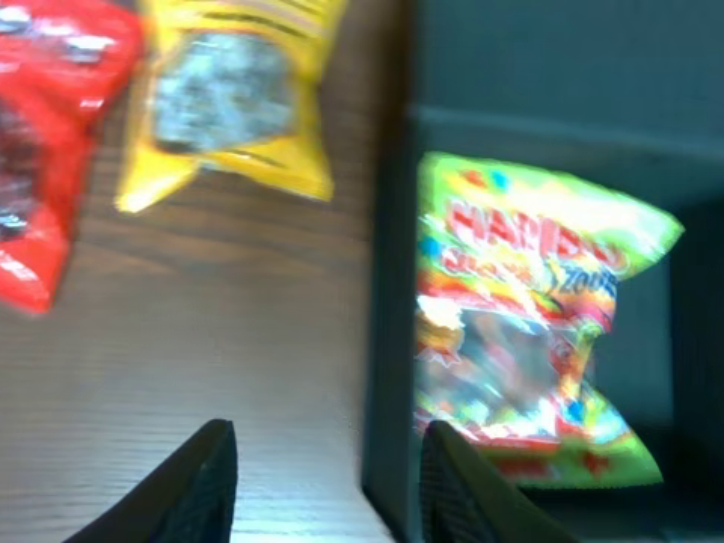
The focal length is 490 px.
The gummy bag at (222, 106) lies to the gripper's left.
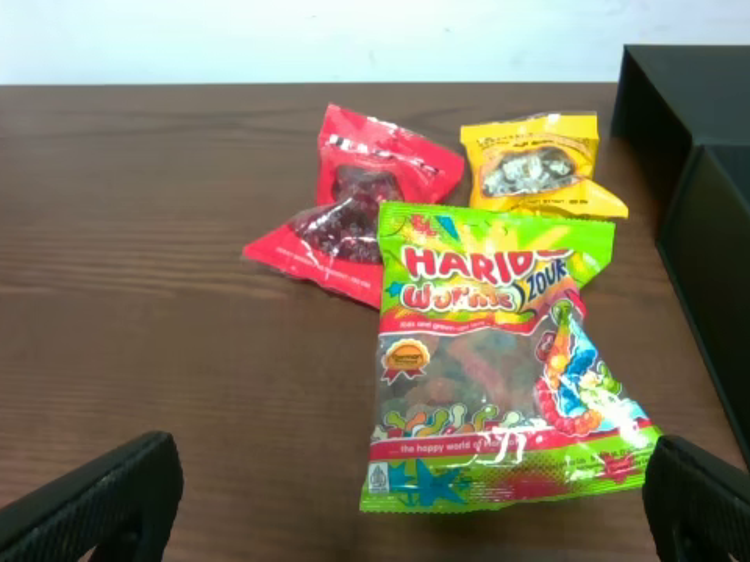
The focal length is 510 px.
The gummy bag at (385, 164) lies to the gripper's left.
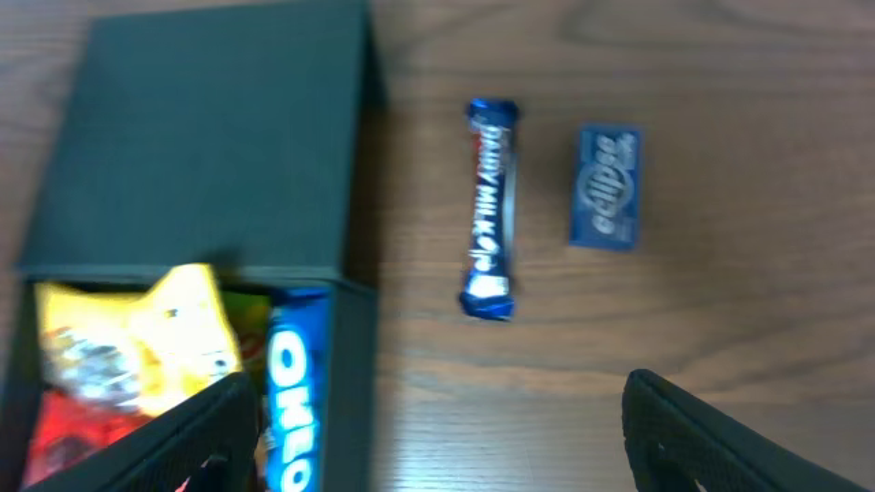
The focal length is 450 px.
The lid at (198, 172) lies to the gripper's left.
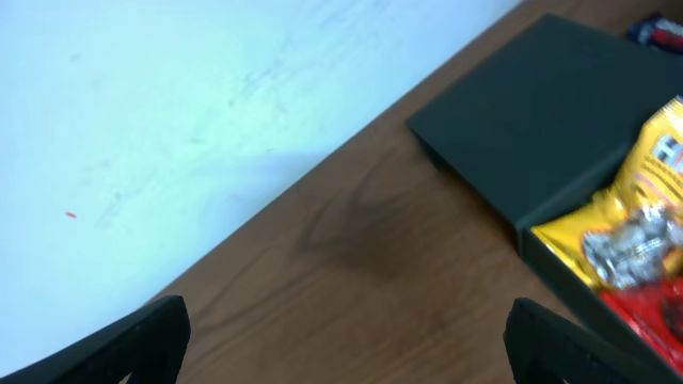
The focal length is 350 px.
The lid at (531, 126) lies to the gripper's right.
